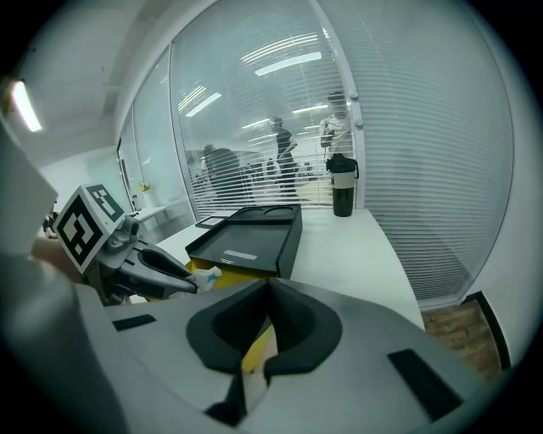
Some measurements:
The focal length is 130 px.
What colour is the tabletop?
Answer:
The tabletop is white.
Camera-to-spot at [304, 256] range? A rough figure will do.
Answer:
Around 272 mm.
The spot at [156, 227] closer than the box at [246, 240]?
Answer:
no
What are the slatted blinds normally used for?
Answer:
Blocking light and giving privacy.
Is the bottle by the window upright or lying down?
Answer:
The bottle is standing upright.
